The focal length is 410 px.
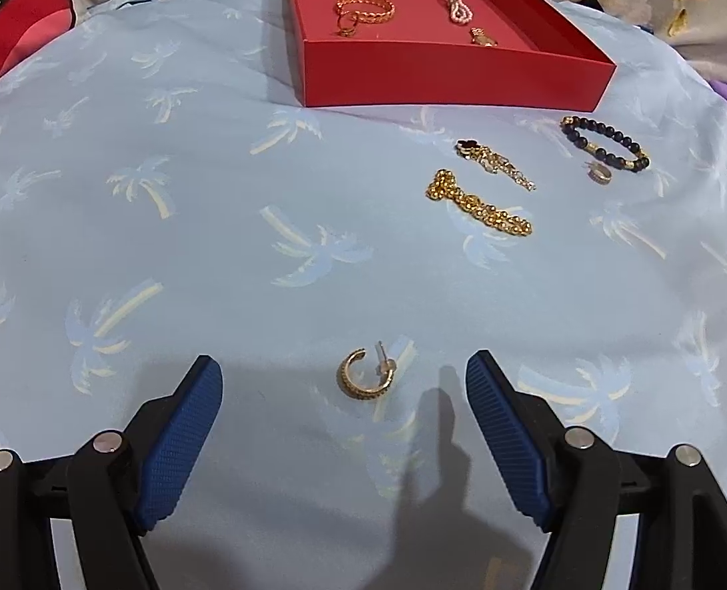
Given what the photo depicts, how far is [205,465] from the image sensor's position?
11.5cm

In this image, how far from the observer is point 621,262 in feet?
0.596

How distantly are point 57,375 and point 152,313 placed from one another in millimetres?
47

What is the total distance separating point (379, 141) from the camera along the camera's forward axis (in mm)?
220

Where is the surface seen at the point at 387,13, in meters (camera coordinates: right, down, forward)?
(0.026, -0.258, 0.313)

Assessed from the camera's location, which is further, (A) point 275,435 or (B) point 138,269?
(B) point 138,269

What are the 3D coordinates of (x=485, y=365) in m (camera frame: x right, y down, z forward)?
(0.033, 0.020, 0.108)

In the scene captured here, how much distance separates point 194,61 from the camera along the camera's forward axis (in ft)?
0.879

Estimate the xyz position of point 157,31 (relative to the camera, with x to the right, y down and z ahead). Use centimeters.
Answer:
(-19.2, -24.1, 28.7)

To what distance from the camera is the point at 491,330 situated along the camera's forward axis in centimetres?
15.3

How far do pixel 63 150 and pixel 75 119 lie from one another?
0.042m

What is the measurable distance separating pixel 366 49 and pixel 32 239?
0.705 feet

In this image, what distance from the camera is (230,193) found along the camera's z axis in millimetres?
186

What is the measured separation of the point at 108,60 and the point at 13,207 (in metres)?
0.198

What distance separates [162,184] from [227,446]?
0.452 ft

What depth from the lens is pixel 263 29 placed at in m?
0.301

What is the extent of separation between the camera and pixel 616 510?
0.055 metres

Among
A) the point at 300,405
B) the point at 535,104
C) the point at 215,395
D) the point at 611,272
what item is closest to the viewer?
the point at 215,395

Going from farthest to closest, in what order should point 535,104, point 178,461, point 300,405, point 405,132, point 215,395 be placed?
point 535,104 → point 405,132 → point 300,405 → point 215,395 → point 178,461

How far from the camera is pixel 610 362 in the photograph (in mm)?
147

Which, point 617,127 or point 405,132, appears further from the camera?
point 617,127

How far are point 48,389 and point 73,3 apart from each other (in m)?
0.483

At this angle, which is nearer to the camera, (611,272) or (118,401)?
(118,401)
